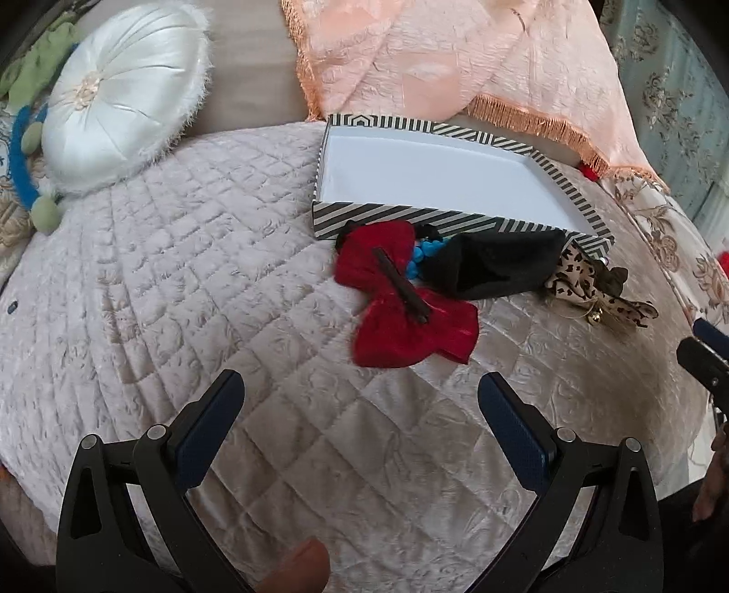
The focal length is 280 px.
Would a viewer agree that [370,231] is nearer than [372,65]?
Yes

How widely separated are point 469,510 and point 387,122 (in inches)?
16.52

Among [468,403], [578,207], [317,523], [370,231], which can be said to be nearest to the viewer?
[317,523]

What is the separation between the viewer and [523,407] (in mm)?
78

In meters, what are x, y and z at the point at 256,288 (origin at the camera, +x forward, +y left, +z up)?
(0.186, 0.072, 0.007)

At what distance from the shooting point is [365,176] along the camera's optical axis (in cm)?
27.8

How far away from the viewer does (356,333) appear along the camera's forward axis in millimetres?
169

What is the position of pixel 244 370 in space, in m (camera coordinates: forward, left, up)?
(0.148, 0.066, -0.041)

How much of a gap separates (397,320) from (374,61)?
0.444m

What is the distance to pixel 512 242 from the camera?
0.513 feet

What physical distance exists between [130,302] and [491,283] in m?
0.264

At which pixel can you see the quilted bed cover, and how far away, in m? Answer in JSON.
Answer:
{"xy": [182, 274], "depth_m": 0.192}

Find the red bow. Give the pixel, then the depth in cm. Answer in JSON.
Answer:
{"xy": [401, 310], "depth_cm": 15.8}

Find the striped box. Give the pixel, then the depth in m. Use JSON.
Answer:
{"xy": [440, 218], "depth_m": 0.201}

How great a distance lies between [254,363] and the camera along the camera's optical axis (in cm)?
15.1

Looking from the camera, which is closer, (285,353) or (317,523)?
(317,523)

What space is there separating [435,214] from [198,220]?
218mm

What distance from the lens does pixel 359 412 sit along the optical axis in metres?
0.139

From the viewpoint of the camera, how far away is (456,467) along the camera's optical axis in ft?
0.401

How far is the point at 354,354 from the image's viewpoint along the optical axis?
0.506 feet
